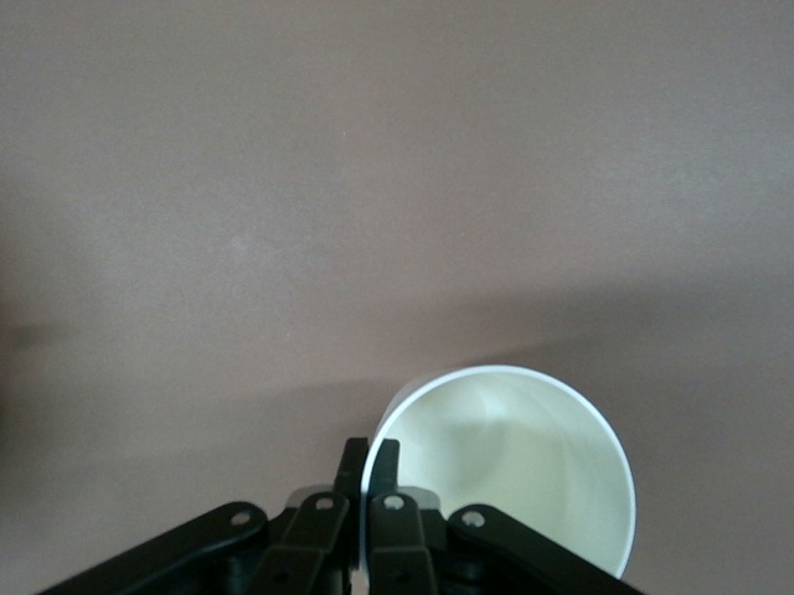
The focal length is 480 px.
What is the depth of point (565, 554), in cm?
9.7
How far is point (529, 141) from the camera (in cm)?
25.4
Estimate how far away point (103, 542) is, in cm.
26.4
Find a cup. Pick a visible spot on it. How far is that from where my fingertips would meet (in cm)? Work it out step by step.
Where the fingertips would meet: at (370, 484), depth ≈ 16.4 cm
Cup: at (503, 436), depth ≈ 20.4 cm
Forward = object depth − fingertip depth = 20.4 − 16.4 = 4.0 cm
Right of the fingertips ≈ 5.4 cm
Down from the fingertips ≈ -0.5 cm
Straight-line distance = √(forward² + right² + down²) = √(4.0² + 5.4² + (-0.5)²) = 6.7 cm
